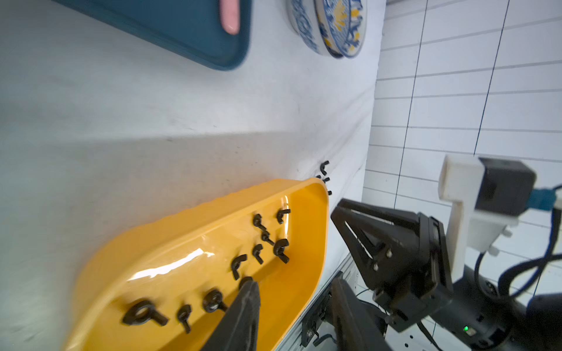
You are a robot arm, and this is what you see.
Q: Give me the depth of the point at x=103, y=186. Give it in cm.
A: 12.9 cm.
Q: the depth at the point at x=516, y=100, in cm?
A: 43.6 cm.
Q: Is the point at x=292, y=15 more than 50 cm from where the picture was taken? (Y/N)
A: N.
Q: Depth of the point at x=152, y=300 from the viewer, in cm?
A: 16.5 cm.
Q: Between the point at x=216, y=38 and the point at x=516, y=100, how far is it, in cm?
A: 63.2 cm.
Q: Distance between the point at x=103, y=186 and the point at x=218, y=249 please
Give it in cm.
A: 11.4 cm.
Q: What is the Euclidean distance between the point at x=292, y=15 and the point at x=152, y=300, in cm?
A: 29.7 cm.
